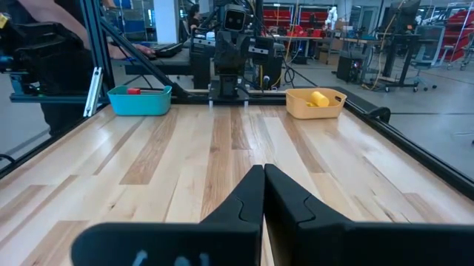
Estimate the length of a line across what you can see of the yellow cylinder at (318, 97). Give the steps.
Physical size ≈ 5.5 cm
Edges: (312, 92), (327, 106)
Apparent size = sqrt((327 - 312)^2 + (106 - 92)^2) = 21 px
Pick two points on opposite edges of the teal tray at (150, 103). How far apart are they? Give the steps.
Physical size ≈ 14.4 cm
Edges: (110, 100), (169, 100)
Apparent size = 169 - 110 = 59 px
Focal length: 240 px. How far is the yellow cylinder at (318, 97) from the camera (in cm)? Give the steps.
Depth = focal length * physical size / apparent size = 240 * 5.5 / 21 = 62.9 cm
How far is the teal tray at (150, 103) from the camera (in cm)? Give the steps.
Depth = focal length * physical size / apparent size = 240 * 14.4 / 59 = 58.6 cm
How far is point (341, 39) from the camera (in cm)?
451.8
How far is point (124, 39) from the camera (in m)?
0.66
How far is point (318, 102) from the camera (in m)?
0.65
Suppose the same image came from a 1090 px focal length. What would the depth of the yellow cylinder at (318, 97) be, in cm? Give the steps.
Depth = focal length * physical size / apparent size = 1090 * 5.5 / 21 = 285.5 cm
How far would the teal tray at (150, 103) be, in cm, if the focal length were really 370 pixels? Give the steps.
Depth = focal length * physical size / apparent size = 370 * 14.4 / 59 = 90.3 cm
